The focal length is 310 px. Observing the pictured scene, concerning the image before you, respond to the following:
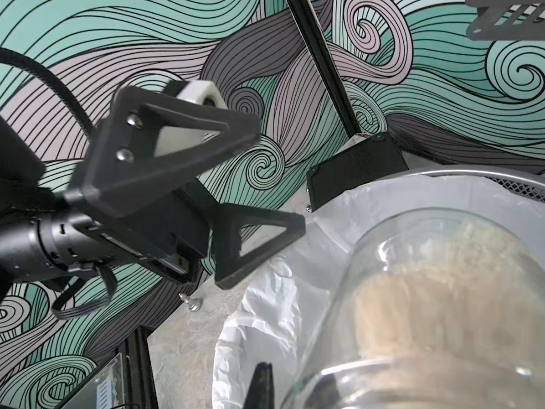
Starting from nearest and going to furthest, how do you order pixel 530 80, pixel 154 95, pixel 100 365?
pixel 154 95 < pixel 530 80 < pixel 100 365

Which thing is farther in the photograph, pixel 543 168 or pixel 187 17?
pixel 187 17

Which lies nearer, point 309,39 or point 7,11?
point 7,11

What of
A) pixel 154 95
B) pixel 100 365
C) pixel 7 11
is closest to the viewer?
pixel 154 95

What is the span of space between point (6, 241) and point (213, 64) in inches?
22.09

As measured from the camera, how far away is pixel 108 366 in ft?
2.584

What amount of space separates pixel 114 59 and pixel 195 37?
156mm

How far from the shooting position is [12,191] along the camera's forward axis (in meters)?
0.189

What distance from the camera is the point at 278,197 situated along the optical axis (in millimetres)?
870

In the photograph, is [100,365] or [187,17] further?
[100,365]

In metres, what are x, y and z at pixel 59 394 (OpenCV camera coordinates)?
(-0.524, 0.440, 0.805)

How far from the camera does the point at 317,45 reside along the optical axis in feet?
2.378

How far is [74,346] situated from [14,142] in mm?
751

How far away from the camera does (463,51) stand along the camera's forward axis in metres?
0.437

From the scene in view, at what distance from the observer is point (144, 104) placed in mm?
158

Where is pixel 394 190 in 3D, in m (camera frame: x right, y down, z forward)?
(0.108, -0.011, 0.261)

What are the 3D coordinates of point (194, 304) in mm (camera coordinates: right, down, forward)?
(-181, 222, 743)

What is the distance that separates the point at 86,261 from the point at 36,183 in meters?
0.056

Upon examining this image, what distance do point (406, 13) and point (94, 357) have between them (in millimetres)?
979

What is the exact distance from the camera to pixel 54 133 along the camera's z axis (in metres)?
0.587

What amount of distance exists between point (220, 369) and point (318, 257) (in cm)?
12.0

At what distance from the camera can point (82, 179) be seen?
5.60 inches

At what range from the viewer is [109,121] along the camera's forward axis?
150 millimetres
